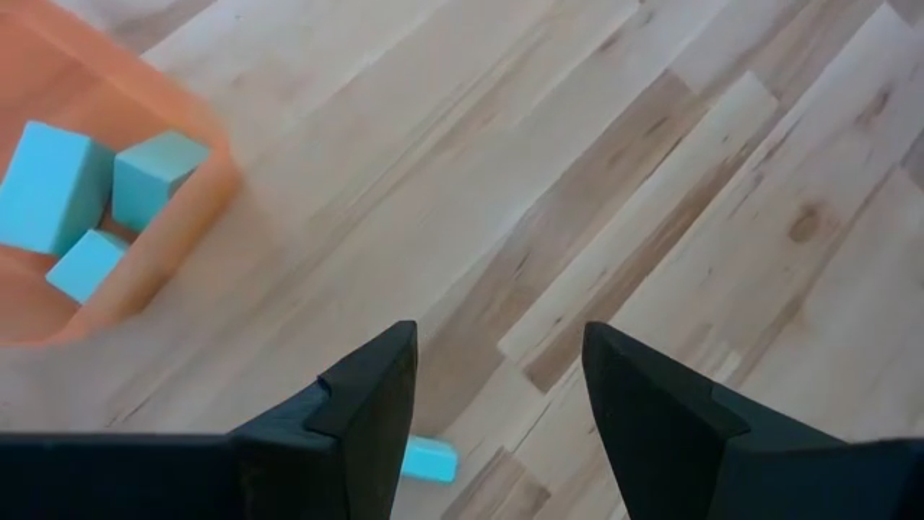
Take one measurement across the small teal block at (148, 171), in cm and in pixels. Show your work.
Real span ≈ 5.5 cm
Edge pixels: (113, 214), (180, 134)
Span in pixels = √((180 − 113)² + (214 − 134)²) = 104 px
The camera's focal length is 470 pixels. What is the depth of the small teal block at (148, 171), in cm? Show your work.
Depth = focal length × real span ÷ span in pixels = 470 × 5.5 ÷ 104 = 24.9 cm
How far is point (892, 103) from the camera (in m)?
0.367
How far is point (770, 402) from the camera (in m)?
0.318
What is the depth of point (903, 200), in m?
0.357
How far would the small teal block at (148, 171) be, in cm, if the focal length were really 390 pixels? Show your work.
Depth = focal length × real span ÷ span in pixels = 390 × 5.5 ÷ 104 = 20.6 cm
